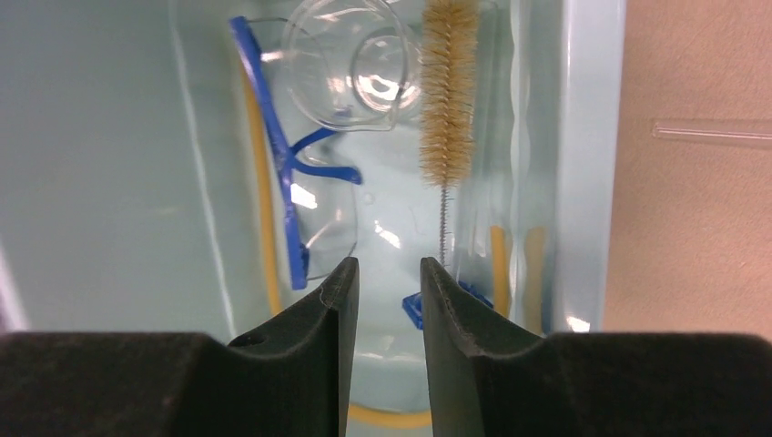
> I need the distance between the fingertips and the brush at column 449, row 47.
1: 54 mm
2: 109 mm
2
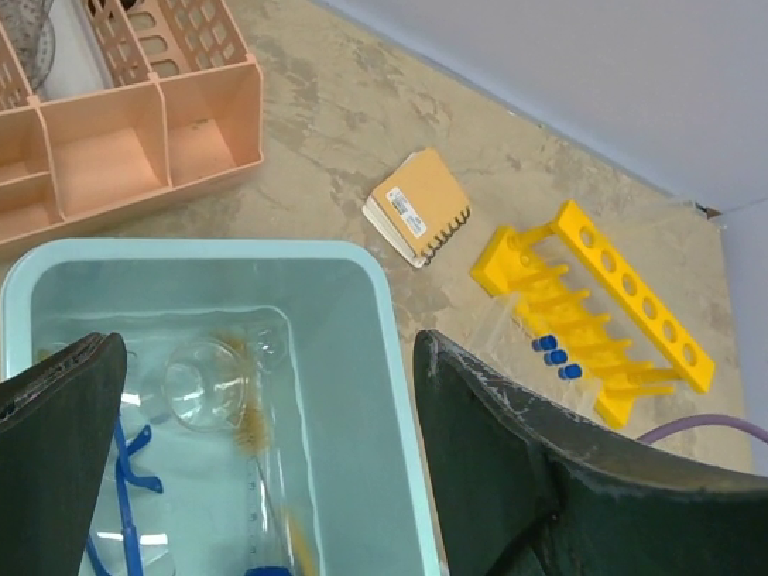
> I need the distance between the fingertips and the brush at column 253, row 441.
1: 39 mm
2: 297 mm
3: 77 mm
4: 152 mm
2
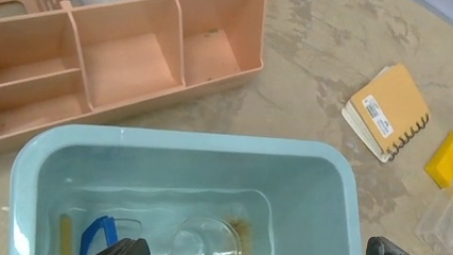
> I need the distance between the fingertips and the spiral notebook at column 386, row 111.
1: 248 mm
2: 1206 mm
3: 421 mm
4: 712 mm
3
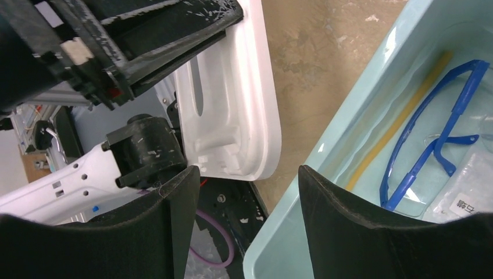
> I need the distance between the fingertips and the pale teal tub at column 461, row 27.
1: 428 mm
2: 235 mm
3: 780 mm
2
